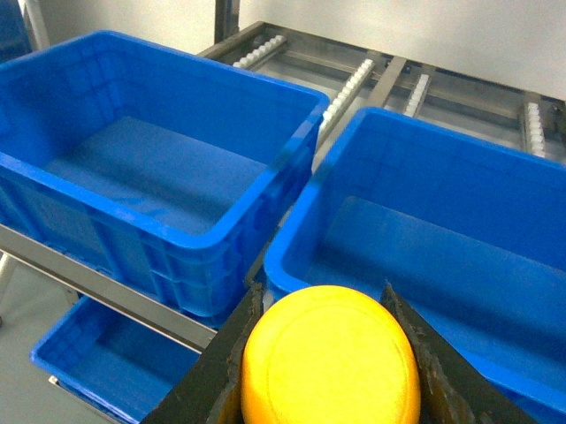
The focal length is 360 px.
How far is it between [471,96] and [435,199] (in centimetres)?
64.5

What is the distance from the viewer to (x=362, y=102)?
1.06m

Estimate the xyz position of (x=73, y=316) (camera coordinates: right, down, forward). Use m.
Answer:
(-0.478, 0.215, 0.788)

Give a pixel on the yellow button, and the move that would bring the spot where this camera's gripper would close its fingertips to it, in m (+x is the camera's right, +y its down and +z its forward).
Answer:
[329, 358], offset (-0.001, 0.004, -0.032)

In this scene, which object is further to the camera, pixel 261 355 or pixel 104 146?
pixel 104 146

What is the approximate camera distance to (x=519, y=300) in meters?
0.49

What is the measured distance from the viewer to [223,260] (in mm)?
357

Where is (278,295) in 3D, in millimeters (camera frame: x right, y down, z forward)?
(-8, 63, 296)

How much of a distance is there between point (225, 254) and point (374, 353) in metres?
0.29

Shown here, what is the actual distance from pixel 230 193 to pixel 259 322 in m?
0.51

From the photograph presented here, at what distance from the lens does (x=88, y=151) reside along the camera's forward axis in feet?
2.03

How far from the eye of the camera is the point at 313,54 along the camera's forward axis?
3.642ft

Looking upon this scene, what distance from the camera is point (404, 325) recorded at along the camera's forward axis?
0.264 ft

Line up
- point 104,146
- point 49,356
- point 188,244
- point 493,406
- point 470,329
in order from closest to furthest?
point 493,406, point 188,244, point 470,329, point 104,146, point 49,356

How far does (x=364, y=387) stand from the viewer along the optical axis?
6.7cm

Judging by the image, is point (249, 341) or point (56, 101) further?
point (56, 101)

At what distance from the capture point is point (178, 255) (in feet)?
1.07

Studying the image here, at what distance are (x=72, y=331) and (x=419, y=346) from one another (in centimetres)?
91.7
